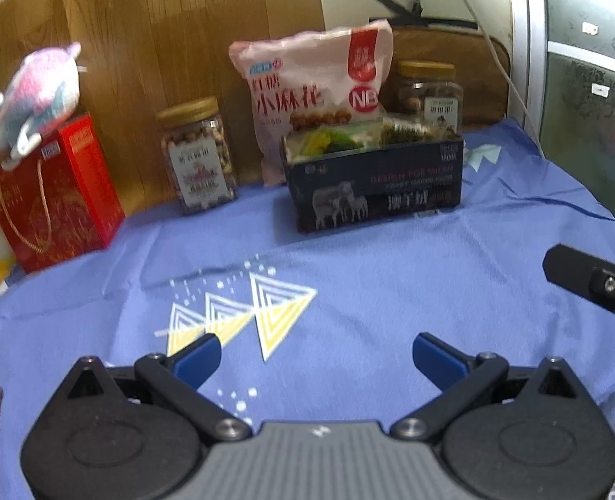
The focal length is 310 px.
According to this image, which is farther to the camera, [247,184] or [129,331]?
[247,184]

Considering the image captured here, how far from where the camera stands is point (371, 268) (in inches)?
10.81

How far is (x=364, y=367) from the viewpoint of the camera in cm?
20.0

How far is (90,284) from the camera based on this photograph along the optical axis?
1.041 ft

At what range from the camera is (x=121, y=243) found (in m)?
0.386

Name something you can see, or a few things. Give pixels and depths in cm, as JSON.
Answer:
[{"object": "dark box", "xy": [374, 188], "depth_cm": 32.1}, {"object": "blue cloth", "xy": [436, 278], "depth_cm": 25.4}]

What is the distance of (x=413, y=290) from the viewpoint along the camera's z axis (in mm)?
249

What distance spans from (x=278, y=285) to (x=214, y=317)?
65 mm

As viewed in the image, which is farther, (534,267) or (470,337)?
(534,267)

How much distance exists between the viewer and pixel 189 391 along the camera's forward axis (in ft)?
0.234

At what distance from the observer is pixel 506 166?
15.70 inches

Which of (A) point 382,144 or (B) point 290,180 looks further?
(A) point 382,144

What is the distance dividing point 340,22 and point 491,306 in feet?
1.524

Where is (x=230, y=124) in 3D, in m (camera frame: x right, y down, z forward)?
(-0.126, -0.205, 0.462)

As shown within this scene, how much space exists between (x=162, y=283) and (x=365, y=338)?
0.706 ft

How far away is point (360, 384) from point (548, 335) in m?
0.162

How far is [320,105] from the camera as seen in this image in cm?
39.5

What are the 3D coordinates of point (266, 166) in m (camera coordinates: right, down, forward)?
(-0.065, -0.133, 0.472)
